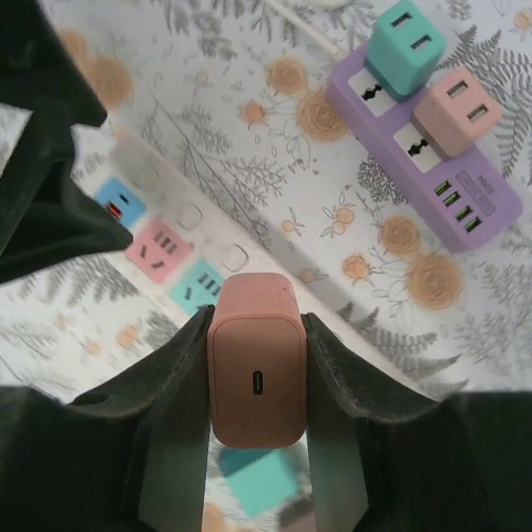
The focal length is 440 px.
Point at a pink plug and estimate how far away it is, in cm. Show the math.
Position in the image: (457, 111)
Edge pixels: (432, 86), (477, 139)
Span in pixels = sqrt((477 - 432)^2 + (139 - 86)^2) = 70 px
Physical span ≈ 4.0 cm
Distance from the camera = focal length * physical span / span in pixels = 440 * 4.0 / 70 = 25.1 cm
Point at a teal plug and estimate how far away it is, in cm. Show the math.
Position in the image: (406, 49)
Edge pixels: (377, 21), (428, 78)
Span in pixels = sqrt((428 - 377)^2 + (78 - 21)^2) = 76 px
Physical span ≈ 4.7 cm
Distance from the camera = focal length * physical span / span in pixels = 440 * 4.7 / 76 = 27.2 cm
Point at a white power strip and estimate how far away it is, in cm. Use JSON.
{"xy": [188, 246], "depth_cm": 29.3}
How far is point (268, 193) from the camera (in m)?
0.325
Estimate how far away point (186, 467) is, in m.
0.095
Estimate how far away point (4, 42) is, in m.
0.206
